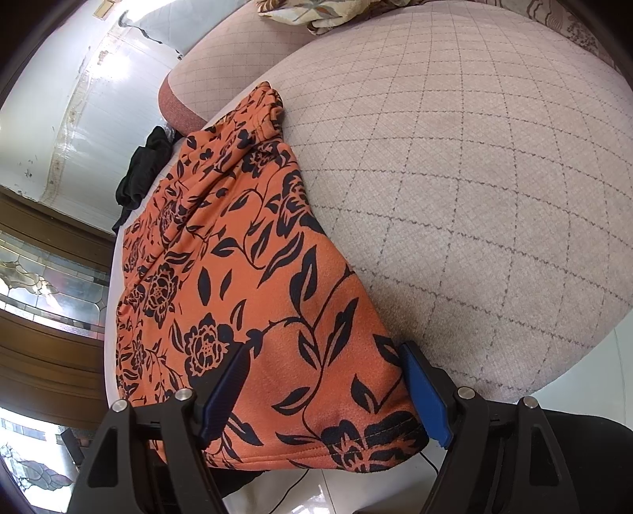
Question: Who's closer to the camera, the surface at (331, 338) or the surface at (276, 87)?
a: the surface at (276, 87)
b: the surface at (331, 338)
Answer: b

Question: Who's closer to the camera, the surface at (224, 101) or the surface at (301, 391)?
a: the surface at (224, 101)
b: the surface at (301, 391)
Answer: b

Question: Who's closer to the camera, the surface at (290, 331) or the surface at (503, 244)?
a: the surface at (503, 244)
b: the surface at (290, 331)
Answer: a

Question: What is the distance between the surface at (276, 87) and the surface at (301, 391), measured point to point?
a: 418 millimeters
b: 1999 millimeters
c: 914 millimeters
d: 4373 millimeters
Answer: a

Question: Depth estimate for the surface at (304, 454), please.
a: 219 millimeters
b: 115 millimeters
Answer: b

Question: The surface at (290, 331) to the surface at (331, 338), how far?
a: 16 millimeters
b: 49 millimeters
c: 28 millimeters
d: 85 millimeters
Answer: c

